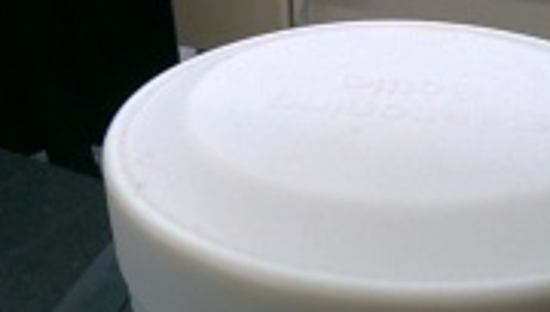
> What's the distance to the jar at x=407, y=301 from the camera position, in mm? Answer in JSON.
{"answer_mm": 51}
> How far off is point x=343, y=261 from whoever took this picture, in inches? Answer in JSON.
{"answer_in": 2.1}
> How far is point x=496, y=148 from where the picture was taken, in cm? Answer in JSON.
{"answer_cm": 6.7}
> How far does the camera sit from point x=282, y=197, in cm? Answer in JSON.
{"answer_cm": 6.1}
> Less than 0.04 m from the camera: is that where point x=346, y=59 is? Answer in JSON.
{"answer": false}
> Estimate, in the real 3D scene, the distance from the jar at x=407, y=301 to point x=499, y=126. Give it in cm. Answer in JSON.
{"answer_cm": 2.8}
